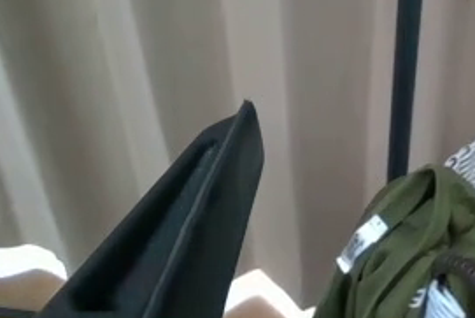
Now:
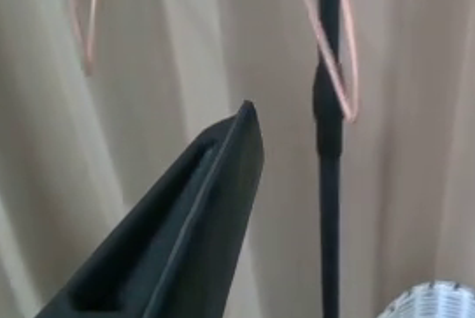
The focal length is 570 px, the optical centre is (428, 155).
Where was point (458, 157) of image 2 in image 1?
out of view
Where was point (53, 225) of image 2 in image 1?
[59, 72]
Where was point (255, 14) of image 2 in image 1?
out of view
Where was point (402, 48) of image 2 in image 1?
out of view
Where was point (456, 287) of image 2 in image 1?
out of view
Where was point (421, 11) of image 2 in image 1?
out of view
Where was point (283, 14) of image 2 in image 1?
out of view
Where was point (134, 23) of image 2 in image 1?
out of view
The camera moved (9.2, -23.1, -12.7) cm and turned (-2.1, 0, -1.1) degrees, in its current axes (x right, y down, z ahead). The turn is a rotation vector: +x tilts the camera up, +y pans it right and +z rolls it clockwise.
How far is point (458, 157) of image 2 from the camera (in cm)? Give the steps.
In image 1: out of view, so can't triangulate
Depth by eye ≈ 72.4 cm
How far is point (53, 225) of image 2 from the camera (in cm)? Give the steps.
In image 1: (59, 72)
Lens distortion: too large to triangulate
Depth by eye ≈ 79.3 cm
